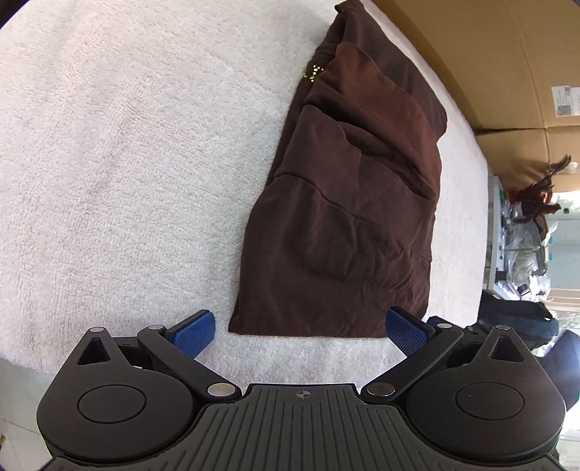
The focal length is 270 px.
What is the direct line distance between the folded dark brown garment at pixel column 344, row 203 and the point at column 123, row 317? Answer in a sentence. As the crow flies, the folded dark brown garment at pixel column 344, row 203 to the point at column 123, row 317 is 15 cm.
Depth reading at the white fleecy cover at pixel column 109, row 152? Answer in a sentence. Seen from the camera, the white fleecy cover at pixel column 109, row 152 lies at a depth of 11 cm.
depth from camera for the cluttered shelf at pixel column 526, row 236
Answer in a sentence. The distance between the lens and the cluttered shelf at pixel column 526, row 236 is 52 cm.
In this picture, how far from the camera is the point at column 227, row 361? Answer in a sentence. The point at column 227, row 361 lies at roughly 16 cm from the camera.
Could you estimate how far the folded dark brown garment at pixel column 344, row 203 is from the camera? Answer in a sentence. The camera sees the folded dark brown garment at pixel column 344, row 203 at a depth of 18 cm.
For this image, determine the depth of the point at column 123, row 317. Answer in a sentence. The camera sees the point at column 123, row 317 at a depth of 12 cm.
distance from camera to the point at column 448, row 173? Answer in a sentence. The distance from the camera to the point at column 448, row 173 is 34 cm.
Tell me how far into the scene the point at column 205, row 154 sits, measured from the camera. Answer in a sentence. The point at column 205, row 154 sits 15 cm from the camera.
